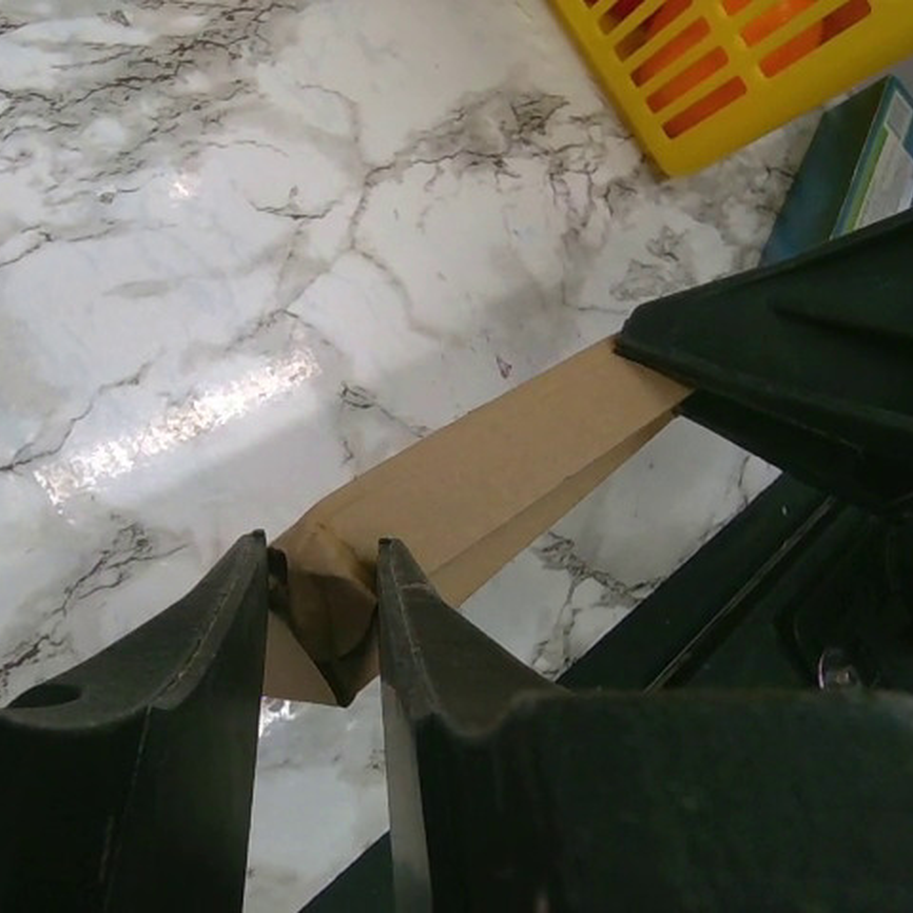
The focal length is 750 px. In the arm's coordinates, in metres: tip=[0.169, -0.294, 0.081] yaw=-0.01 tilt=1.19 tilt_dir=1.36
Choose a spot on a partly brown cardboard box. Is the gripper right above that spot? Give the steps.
Partly brown cardboard box: pixel (470, 495)
Going straight down, the gripper lands at: (323, 559)
Error right in the picture: about 0.034 m
Error up in the picture: about 0.015 m
Picture right, in the arm's axes = (cos(yaw), sin(yaw)) = (cos(-0.01), sin(-0.01)) = (1.000, -0.010)
Picture up, in the arm's axes = (-sin(yaw), cos(yaw)) = (0.010, 1.000)
Move = error right * picture right + error up * picture up = 0.034 * (1.000, -0.010) + 0.015 * (0.010, 1.000) = (0.034, 0.015) m
Goal = tip + move = (0.169, -0.294) + (0.034, 0.015) = (0.203, -0.279) m
Distance to move = sqrt(0.034^2 + 0.015^2) = 0.037 m
Lined up (within 0.02 m)? 0.037 >= 0.02, so no
